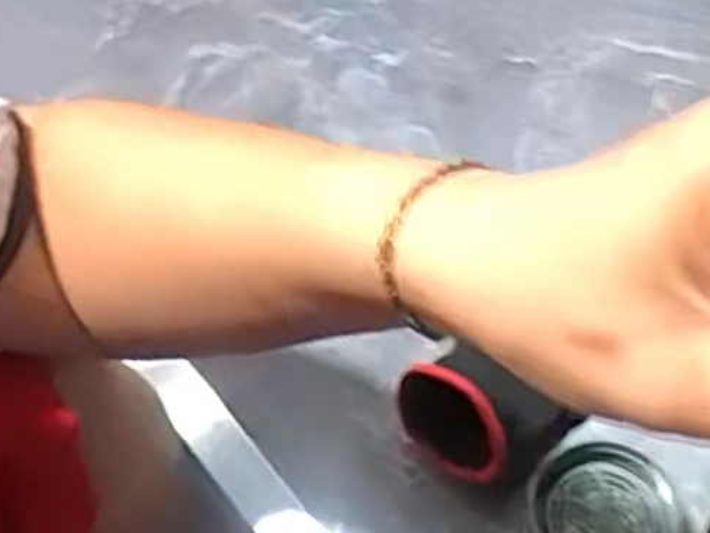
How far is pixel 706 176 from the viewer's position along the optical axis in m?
0.180

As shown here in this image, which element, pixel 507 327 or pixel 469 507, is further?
pixel 469 507

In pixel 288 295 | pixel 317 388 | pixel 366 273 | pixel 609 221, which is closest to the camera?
pixel 609 221

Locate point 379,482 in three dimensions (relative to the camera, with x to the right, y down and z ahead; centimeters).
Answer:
(1.2, 10.3, 47.3)

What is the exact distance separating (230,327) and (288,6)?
37.8 cm

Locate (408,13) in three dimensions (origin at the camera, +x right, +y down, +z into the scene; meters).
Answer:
(0.034, -0.158, 0.632)

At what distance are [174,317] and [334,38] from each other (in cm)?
34.2

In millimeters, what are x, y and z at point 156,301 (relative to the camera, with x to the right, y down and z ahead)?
(-64, 12, 328)

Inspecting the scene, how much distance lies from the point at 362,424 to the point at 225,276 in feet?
0.667

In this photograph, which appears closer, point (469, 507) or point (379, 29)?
point (469, 507)

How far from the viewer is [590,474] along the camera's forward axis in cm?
43.3

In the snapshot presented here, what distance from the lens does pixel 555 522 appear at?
0.427 m

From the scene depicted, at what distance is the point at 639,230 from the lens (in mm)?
190

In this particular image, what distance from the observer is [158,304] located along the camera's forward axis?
32.9 cm

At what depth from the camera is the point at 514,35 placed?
629 mm

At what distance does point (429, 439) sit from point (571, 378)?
275mm

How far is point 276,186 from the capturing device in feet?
0.956

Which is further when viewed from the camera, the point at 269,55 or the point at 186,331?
the point at 269,55

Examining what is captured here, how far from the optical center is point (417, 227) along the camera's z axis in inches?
9.54

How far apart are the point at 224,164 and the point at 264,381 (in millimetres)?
210

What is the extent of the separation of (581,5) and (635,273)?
49.3cm

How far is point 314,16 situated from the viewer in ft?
2.108

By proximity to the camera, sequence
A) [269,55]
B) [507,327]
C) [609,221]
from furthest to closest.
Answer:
[269,55] → [507,327] → [609,221]
